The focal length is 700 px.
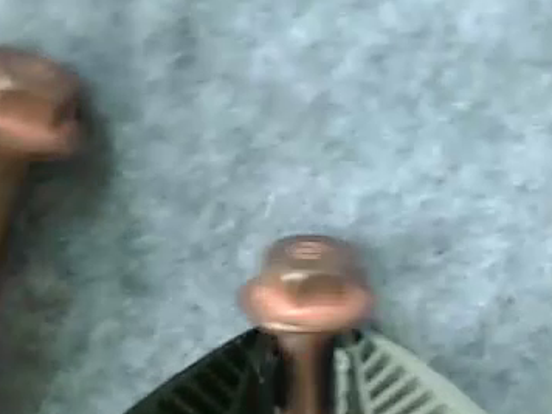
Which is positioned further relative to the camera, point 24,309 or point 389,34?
point 24,309

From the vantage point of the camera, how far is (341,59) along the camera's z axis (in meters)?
0.106

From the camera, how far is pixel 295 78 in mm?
108

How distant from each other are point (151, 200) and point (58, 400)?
0.044 meters

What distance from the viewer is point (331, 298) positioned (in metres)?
0.105

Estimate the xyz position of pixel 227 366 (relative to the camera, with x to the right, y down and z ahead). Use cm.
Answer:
(-0.8, 2.5, 11.1)

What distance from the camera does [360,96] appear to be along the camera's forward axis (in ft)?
0.352

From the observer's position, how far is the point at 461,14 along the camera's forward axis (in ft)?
0.334

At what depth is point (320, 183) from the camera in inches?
4.41

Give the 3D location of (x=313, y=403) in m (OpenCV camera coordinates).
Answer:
(0.006, 0.033, 0.114)

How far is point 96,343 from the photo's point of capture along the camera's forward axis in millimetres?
126

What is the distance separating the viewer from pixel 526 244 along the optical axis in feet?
0.361

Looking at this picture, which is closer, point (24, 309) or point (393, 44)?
point (393, 44)

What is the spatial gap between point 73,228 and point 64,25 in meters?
0.033

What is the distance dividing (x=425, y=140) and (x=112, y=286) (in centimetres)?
5.9

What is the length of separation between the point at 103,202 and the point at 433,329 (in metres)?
0.059
